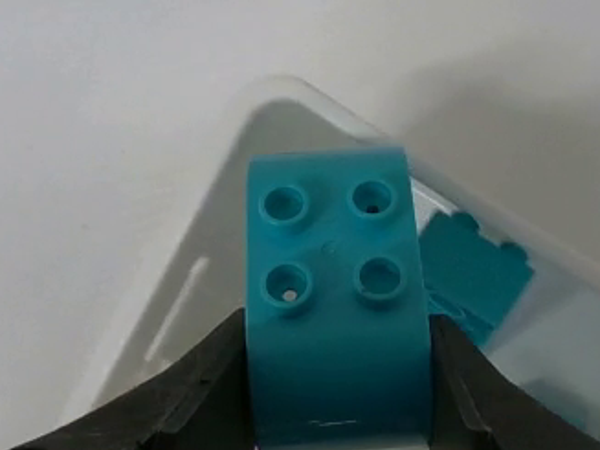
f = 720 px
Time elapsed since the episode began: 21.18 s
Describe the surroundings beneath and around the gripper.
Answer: There is a pale, translucent-looking container with rounded corners on a plain whitish surface.
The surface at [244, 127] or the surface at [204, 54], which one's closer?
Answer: the surface at [244, 127]
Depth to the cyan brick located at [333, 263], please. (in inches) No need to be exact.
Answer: 5 in
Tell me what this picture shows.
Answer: A dark gripper is holding a teal toy building brick above a pale container with more teal pieces in it.
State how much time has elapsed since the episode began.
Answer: 21.18 seconds have elapsed since the episode began.
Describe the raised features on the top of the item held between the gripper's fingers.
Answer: It has four round, hollow studs arranged in two rows of two.
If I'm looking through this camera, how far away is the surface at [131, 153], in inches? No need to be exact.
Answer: 12 in
